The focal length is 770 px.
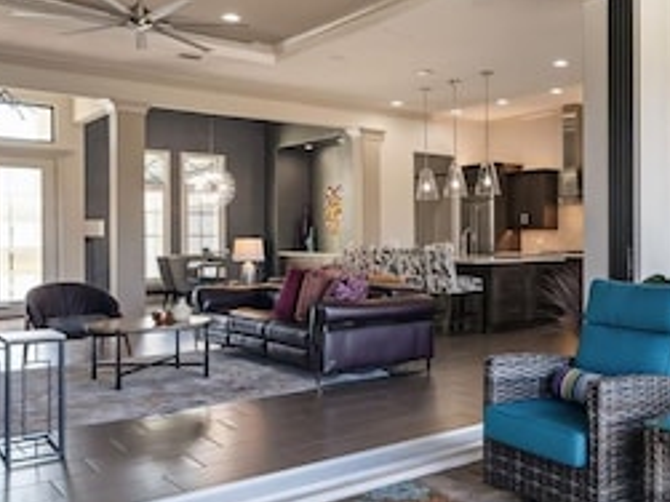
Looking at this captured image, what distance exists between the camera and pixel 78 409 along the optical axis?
227 inches

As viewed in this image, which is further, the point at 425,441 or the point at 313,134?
the point at 313,134

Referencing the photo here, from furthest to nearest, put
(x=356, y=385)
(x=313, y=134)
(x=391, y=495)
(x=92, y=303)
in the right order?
(x=313, y=134), (x=92, y=303), (x=356, y=385), (x=391, y=495)

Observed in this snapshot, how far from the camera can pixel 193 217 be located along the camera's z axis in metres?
14.3

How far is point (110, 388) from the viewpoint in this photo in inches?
255

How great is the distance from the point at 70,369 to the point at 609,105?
5.18m

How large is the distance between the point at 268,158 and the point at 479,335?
22.9ft

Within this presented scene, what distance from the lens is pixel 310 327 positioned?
20.5 feet

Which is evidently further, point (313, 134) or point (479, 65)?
point (313, 134)

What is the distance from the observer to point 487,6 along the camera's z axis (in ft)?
20.3

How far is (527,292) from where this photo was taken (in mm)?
9324

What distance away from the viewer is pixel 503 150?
1265cm

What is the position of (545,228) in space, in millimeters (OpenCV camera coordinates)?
(3403, -368, 12033)

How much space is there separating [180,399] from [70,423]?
2.48ft

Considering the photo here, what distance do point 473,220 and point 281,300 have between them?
5.96 metres

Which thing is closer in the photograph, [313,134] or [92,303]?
[92,303]

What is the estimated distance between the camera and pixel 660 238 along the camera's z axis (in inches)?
192

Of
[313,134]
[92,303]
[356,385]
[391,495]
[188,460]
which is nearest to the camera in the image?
[391,495]

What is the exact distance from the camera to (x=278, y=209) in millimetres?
14522

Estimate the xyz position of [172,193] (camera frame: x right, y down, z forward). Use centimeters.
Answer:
(-254, -97, 1403)

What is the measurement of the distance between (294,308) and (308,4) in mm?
2691

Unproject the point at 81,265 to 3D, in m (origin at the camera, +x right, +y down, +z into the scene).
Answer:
(-3.65, 0.21, 13.15)

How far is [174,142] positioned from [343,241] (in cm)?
347
